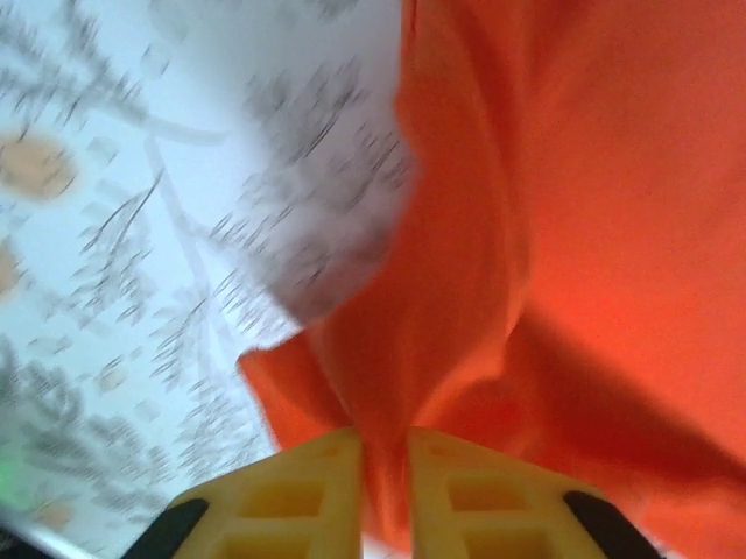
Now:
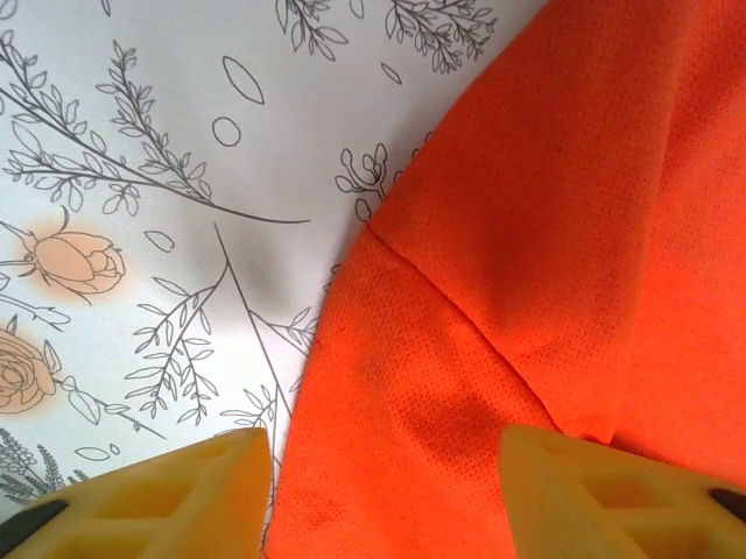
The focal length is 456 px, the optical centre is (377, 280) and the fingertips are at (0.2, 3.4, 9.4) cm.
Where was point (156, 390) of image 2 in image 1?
[100, 287]
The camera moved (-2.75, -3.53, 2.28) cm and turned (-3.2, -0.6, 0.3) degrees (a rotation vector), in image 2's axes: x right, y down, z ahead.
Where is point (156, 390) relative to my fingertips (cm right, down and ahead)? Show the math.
In image 1: (100, 287)
Lens distortion: small
Without the rotation = (100, 287) rotated by (3.2, 0.6, -0.3) degrees = (106, 263)
Parallax in y = 263 - 390 = -127 px
Pixels from centre = 263 - 280 = -17 px
Depth = (focal length × move down - pixels from centre × move ahead) / parallax = (456 × (-3.53) - (-17) × 2.28) / (-127) = (-1609.68 - (-38.76)) / (-127) = -1570.92 / (-127) = 12.4 cm
Right of the camera = (x - centre x) × depth / focal length = (156 - 377) × 12.4 / 456 = -6.0 cm
Down from the camera = (y - centre y) × depth / focal length = (390 - 280) × 12.4 / 456 = 3.0 cm
Offset = (right, down, depth) - fingertips = (-6.0, 3.0, 12.4) - (0.2, 3.4, 9.4) = (-6.2, -0.4, 3.0) cm
Between the fingers? no
